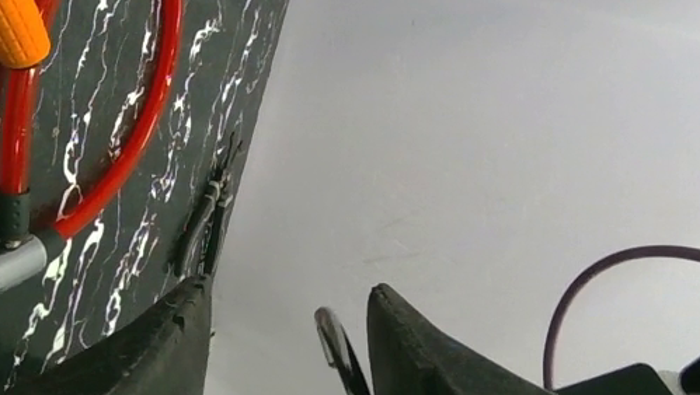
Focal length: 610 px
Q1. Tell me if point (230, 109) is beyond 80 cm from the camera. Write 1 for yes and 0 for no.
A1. 0

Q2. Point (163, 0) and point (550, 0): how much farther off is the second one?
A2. 33.9 cm

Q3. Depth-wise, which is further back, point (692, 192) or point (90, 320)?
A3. point (692, 192)

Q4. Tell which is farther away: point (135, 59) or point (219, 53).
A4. point (219, 53)

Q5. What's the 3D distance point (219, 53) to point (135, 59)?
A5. 16.2 cm

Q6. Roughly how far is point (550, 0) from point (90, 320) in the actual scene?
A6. 63.0 cm

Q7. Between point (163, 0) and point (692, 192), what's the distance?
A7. 62.4 cm

